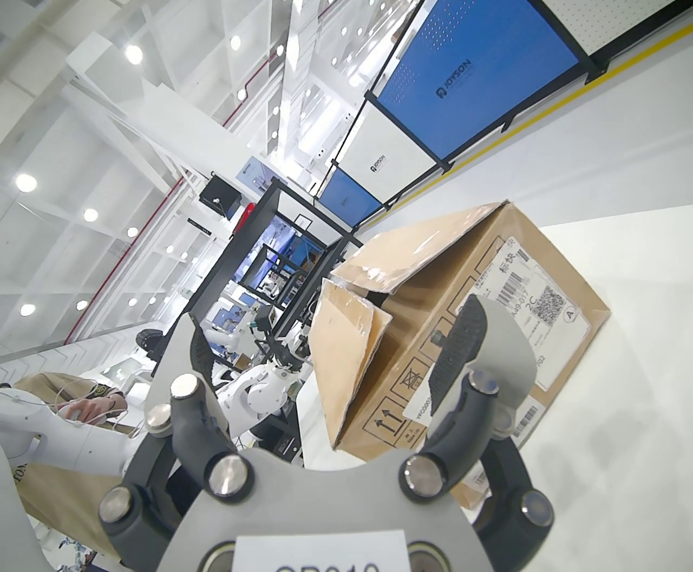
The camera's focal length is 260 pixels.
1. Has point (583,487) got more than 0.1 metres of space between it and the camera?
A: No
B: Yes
B: Yes
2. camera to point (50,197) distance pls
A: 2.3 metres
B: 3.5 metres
B: 3.5 metres
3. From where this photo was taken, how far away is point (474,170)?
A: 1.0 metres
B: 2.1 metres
B: 2.1 metres
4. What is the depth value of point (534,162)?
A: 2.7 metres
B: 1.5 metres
B: 1.5 metres
